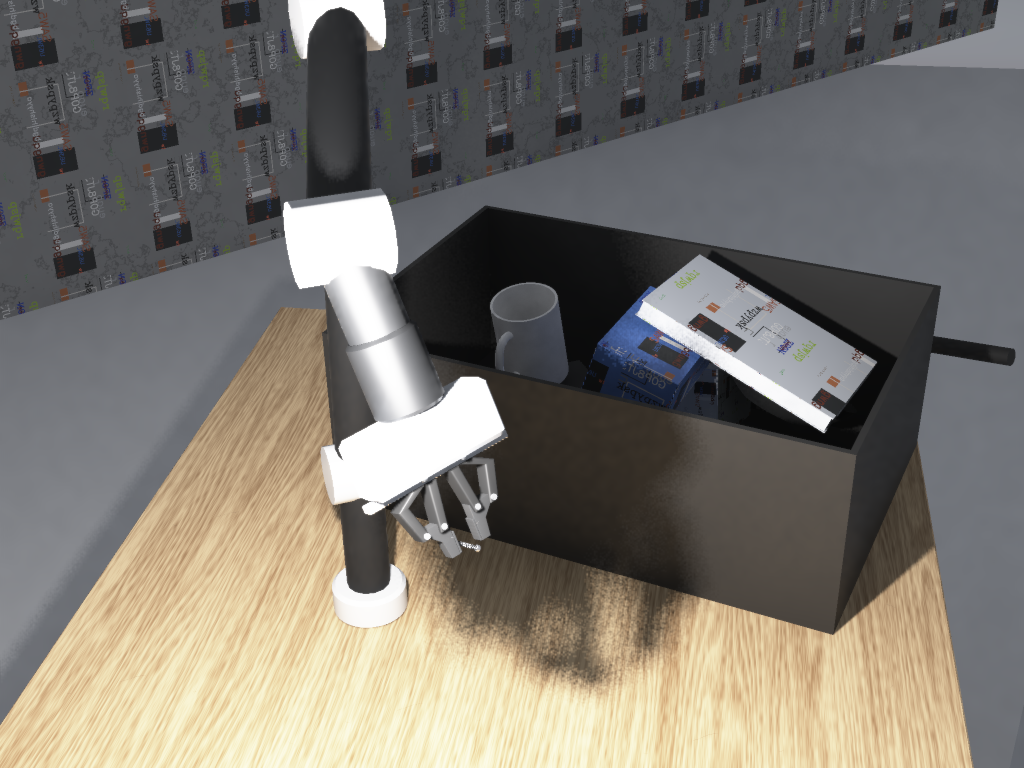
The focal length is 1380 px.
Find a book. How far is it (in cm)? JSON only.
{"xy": [758, 341], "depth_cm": 154.1}
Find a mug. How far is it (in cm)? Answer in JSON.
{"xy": [529, 337], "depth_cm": 163.0}
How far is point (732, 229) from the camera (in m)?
4.470
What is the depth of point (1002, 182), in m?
4.777
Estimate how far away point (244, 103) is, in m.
4.205
